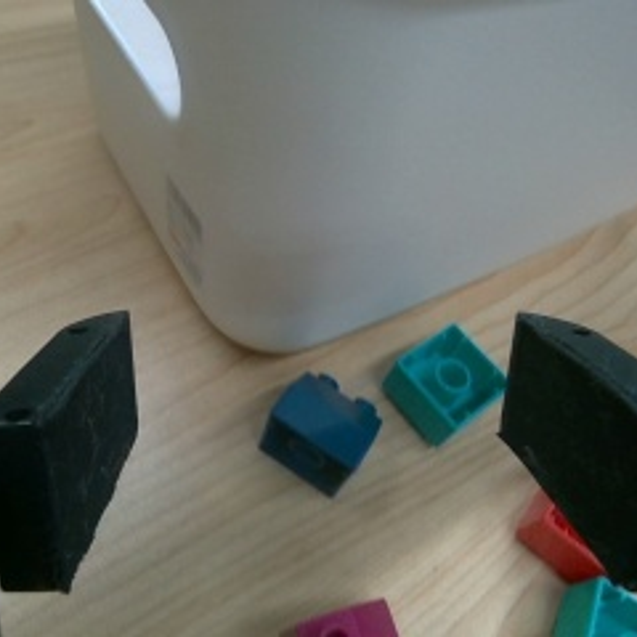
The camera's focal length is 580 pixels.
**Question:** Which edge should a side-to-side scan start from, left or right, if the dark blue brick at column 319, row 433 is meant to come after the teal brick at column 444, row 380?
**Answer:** Right.

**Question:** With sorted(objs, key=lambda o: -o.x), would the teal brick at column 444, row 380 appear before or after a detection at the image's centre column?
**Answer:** Before.

